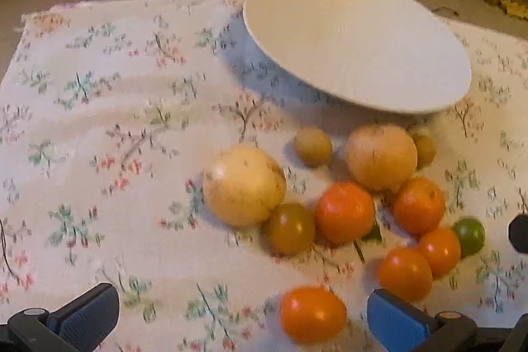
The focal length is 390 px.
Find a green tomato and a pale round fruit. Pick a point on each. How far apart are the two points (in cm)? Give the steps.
Green tomato: at (470, 233), depth ≈ 23.5 cm
Pale round fruit: at (244, 183), depth ≈ 22.5 cm
Difference in the image plane ≈ 15.9 cm
Depth difference = 23.5 - 22.5 = 1.0 cm
Straight-line distance = sqrt(difference in the image plane^2 + depth difference^2) = sqrt(15.9^2 + 1.0^2) = 15.9 cm
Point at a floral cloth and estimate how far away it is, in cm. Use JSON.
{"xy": [114, 106], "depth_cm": 28.5}
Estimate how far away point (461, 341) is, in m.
0.08
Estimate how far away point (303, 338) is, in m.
0.20
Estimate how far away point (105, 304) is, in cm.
13.1
